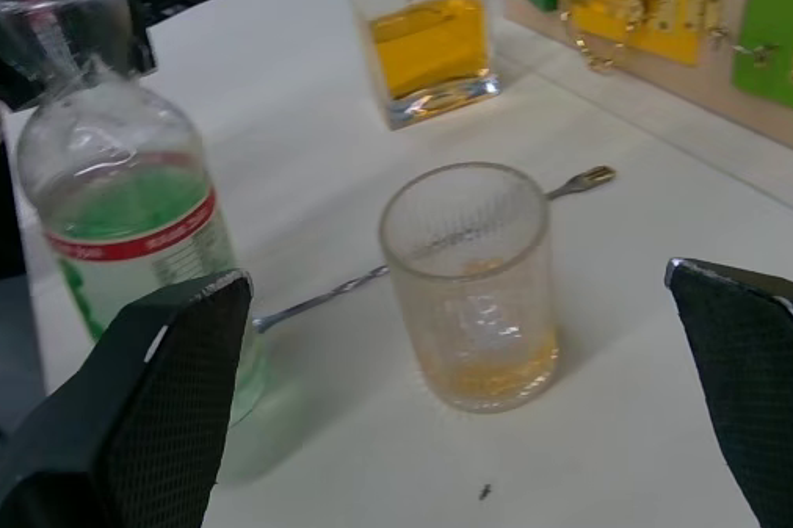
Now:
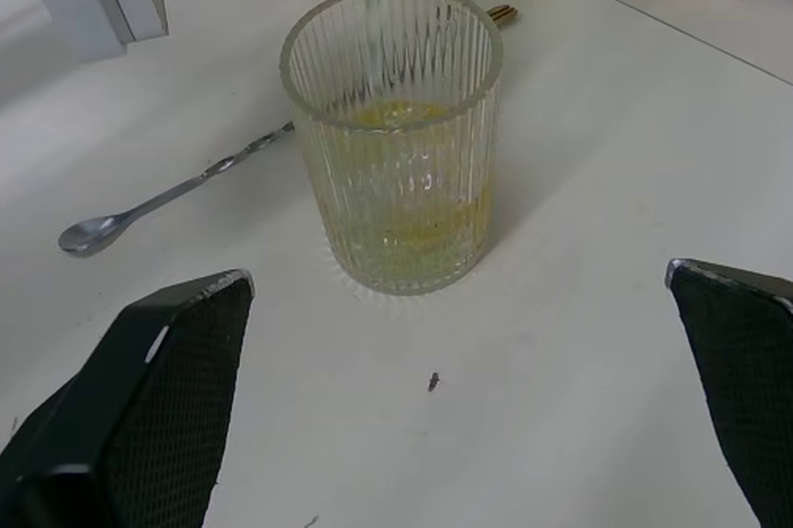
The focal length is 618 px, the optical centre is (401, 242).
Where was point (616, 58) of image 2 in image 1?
[703, 219]
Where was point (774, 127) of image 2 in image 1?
out of view
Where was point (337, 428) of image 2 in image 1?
[399, 519]
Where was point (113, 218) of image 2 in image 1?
[259, 321]
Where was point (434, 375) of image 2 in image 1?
[487, 486]
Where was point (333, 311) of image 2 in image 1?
[413, 419]
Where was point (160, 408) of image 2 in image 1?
on the gripper
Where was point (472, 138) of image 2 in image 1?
[524, 288]
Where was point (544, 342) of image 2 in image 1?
[592, 473]
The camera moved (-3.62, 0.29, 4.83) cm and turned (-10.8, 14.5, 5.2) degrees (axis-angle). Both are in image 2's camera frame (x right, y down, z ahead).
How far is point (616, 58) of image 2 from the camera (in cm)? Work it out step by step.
Match in image 1: (703, 219)
Lens distortion: small
Without the rotation = (703, 219) rotated by (10.8, -14.5, -5.2) degrees = (524, 87)
Shift in x = 524 − 616 = -92 px
Pixels from centre = 524 − 401 = 123 px
Depth = (focal length × move right − pixels from centre × move ahead) / shift = (618 × (-3.62) − 123 × 4.83) / (-92) = (-2237.16 − 594.09) / (-92) = -2831.25 / (-92) = 30.8 cm
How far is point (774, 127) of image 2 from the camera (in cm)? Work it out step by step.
Match in image 1: out of view, so can't triangulate
Estimated depth ≈ 27.9 cm
